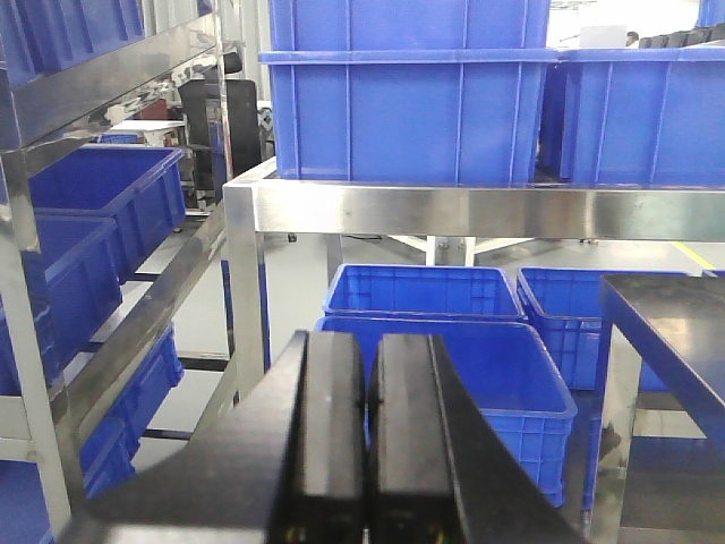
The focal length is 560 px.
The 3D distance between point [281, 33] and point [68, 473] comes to 652 millimeters.
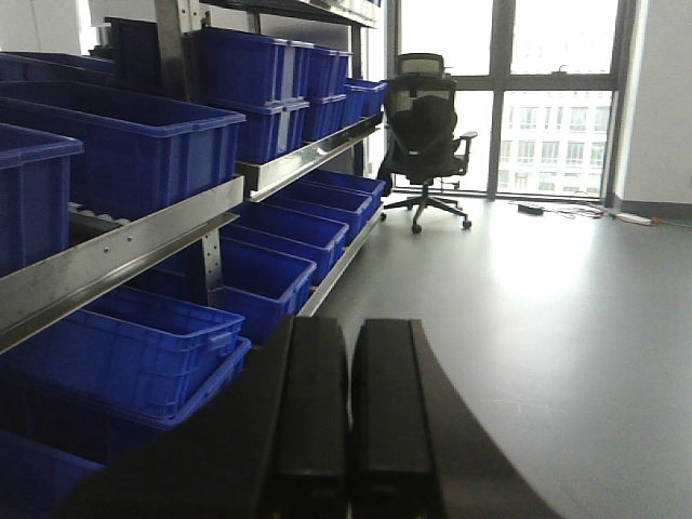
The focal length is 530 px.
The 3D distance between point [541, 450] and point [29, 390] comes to 1251 millimeters.
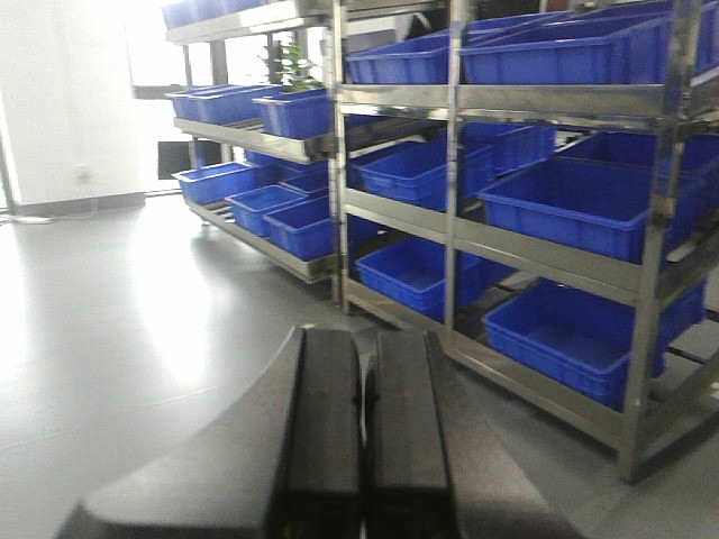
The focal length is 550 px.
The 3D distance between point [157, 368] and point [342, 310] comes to 831 millimeters.
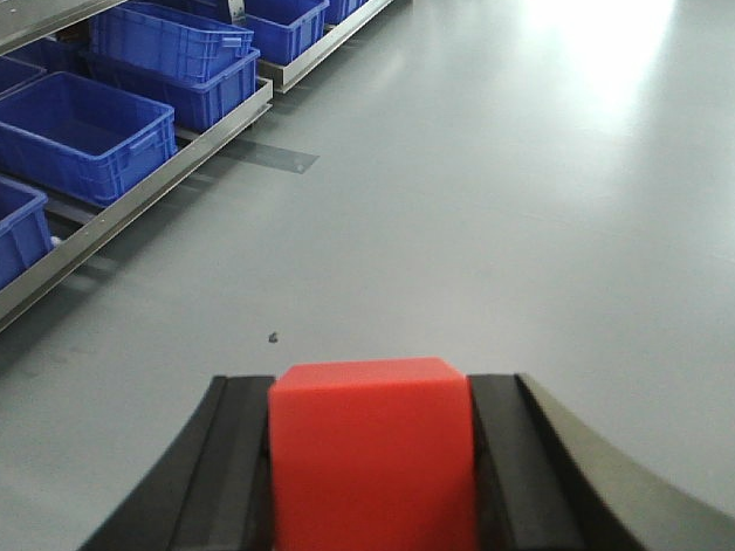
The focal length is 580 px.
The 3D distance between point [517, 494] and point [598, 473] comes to 13 millimeters.
